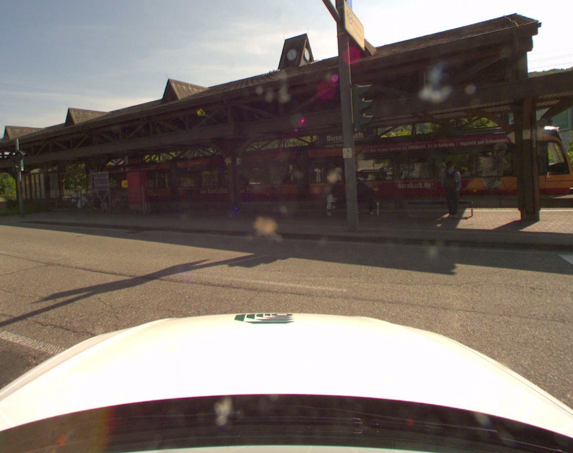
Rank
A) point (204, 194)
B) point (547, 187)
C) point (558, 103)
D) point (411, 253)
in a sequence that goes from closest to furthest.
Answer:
point (411, 253) < point (558, 103) < point (547, 187) < point (204, 194)

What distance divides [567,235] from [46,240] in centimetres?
1311

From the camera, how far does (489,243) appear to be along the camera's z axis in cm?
755

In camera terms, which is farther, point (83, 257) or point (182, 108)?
point (182, 108)

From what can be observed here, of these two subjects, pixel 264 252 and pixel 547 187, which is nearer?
pixel 264 252

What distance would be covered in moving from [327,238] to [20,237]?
9.35 meters

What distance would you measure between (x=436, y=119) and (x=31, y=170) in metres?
27.6

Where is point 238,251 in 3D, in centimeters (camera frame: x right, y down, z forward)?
(-108, 51, 776)

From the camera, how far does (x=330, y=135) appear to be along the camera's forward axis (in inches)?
486

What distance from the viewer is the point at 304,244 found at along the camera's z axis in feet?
27.5

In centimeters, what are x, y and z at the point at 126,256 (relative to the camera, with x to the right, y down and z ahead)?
(-340, 63, 742)

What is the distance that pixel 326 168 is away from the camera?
69.0 feet

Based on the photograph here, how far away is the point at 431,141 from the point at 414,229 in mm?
10646

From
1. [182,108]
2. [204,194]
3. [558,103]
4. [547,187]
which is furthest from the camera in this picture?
[204,194]

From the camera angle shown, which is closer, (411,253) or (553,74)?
(411,253)

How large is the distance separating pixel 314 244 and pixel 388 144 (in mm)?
12909

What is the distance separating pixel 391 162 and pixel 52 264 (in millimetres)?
16576

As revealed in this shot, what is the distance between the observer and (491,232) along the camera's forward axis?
8.86 metres

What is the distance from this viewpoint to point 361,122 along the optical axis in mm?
8622

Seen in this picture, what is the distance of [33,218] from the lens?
16.5 meters

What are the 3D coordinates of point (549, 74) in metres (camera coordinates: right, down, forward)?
(5.91, -3.40, 8.15)

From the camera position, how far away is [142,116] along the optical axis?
637 inches

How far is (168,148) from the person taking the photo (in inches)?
622
